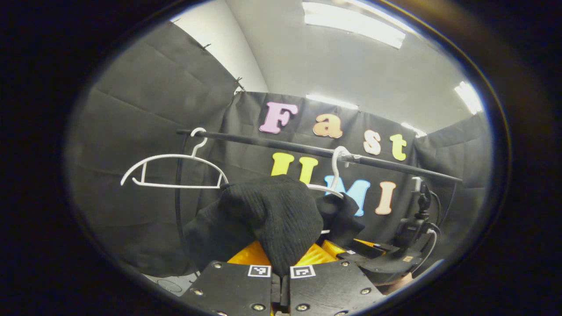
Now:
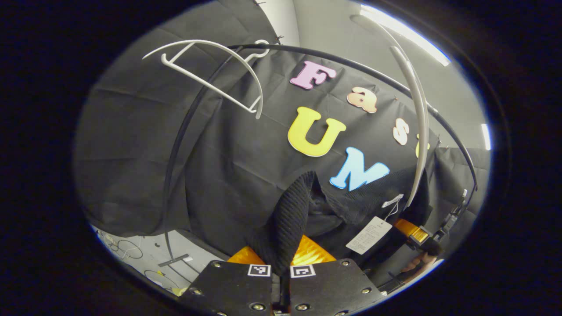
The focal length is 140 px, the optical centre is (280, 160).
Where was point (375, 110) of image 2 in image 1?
[341, 134]
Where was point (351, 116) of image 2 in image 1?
[321, 146]
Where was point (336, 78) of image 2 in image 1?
[299, 113]
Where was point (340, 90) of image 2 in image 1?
[305, 125]
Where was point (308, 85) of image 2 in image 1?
[275, 129]
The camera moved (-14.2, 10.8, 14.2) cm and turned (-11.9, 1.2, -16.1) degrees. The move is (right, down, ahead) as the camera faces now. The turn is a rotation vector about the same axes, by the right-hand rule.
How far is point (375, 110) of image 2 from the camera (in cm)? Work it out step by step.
In image 1: (341, 134)
Lens distortion: too large to triangulate
Depth ~ 67.8 cm
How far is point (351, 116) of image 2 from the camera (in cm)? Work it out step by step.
In image 1: (321, 146)
Lens distortion: too large to triangulate
Depth ~ 74.2 cm
